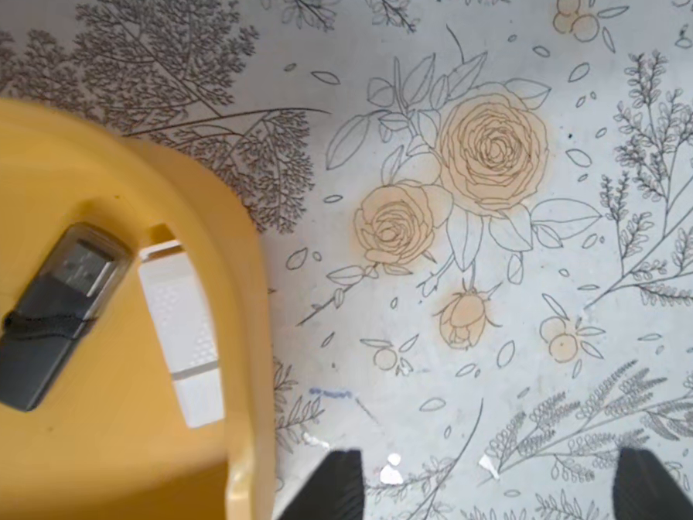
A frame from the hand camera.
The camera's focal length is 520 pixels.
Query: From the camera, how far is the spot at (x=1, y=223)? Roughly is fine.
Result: 19 centimetres
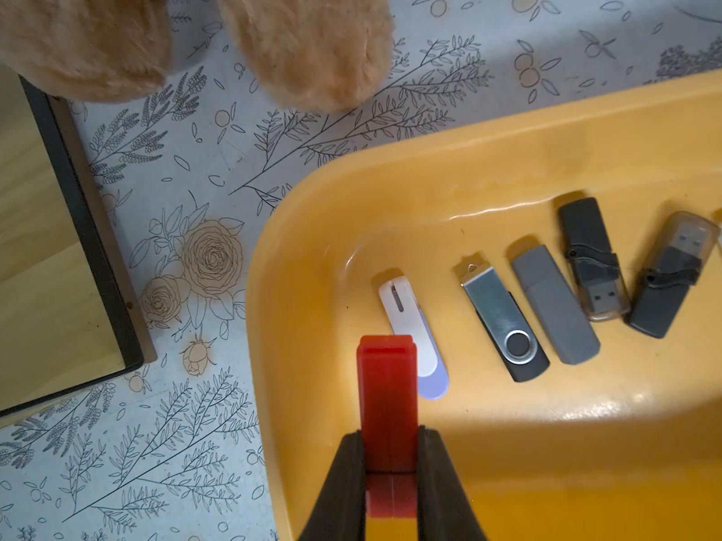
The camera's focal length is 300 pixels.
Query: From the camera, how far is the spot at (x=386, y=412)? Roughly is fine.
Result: 7 centimetres
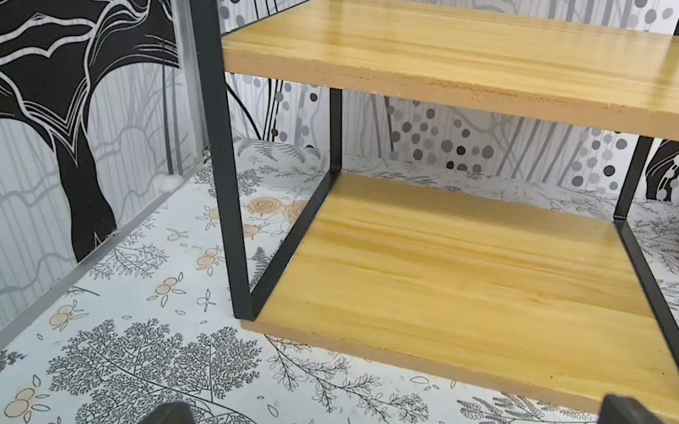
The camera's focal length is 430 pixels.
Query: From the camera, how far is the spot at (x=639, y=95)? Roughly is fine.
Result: 18 centimetres
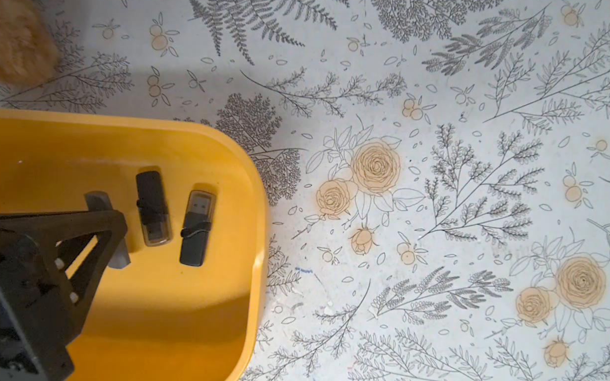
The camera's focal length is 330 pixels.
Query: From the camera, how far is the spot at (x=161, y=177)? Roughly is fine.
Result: 28 centimetres
